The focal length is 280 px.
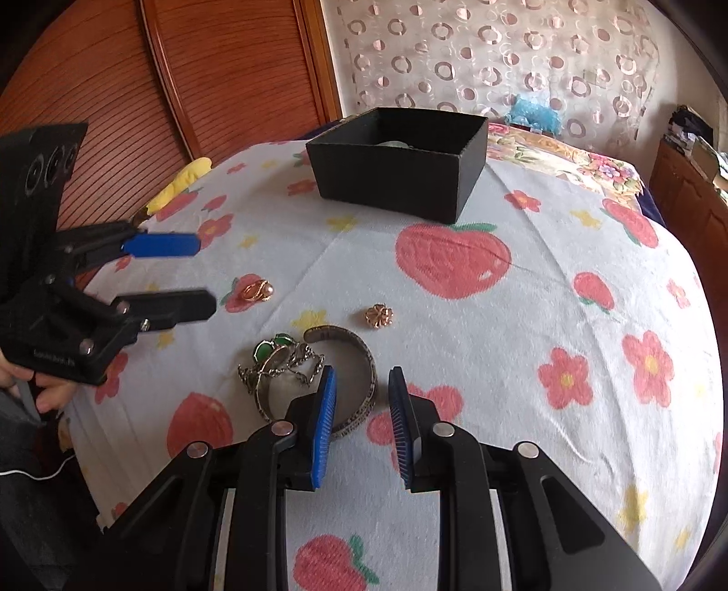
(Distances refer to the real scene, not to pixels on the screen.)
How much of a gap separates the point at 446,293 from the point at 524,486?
11.8cm

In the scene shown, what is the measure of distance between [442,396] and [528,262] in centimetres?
10.9

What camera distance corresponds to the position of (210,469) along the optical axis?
0.06 metres

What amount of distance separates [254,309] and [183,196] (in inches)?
12.13

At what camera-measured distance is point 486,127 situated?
197mm

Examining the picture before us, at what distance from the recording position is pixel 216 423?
0.13 meters

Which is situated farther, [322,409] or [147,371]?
[147,371]

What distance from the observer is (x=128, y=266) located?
247 millimetres

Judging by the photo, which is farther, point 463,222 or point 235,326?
point 463,222

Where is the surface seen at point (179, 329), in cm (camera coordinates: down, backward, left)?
(1.6, -17.0, 13.1)

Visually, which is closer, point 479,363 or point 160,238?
point 479,363

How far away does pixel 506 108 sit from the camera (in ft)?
4.40

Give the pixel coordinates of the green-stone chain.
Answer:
[278, 359]

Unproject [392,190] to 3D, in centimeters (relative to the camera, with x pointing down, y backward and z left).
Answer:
(-8.6, -19.5, -2.2)

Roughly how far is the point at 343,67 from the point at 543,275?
2340 mm

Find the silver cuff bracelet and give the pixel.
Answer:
(360, 377)

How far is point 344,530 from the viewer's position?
0.293 feet

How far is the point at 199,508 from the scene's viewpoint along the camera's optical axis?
0.146 ft

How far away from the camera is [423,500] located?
0.307 feet
